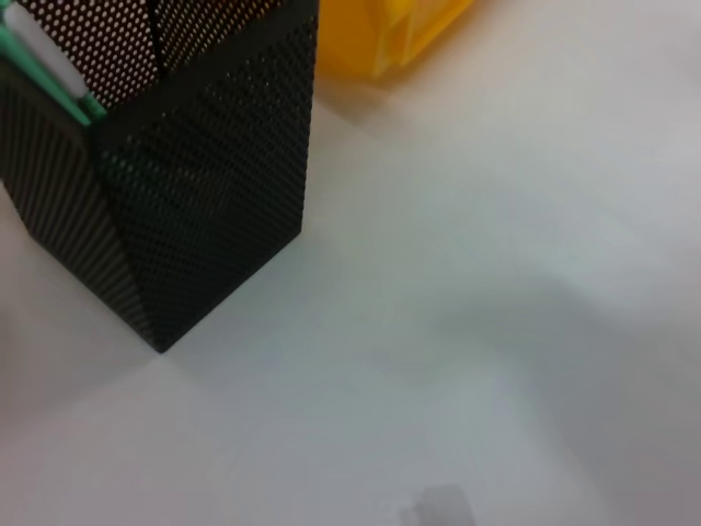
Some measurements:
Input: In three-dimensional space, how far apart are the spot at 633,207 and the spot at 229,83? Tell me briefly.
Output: Just about 0.191 m.
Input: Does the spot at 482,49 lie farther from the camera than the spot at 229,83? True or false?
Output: true
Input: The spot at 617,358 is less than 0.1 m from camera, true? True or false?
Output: false
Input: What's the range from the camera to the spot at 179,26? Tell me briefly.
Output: 0.221 m or so.
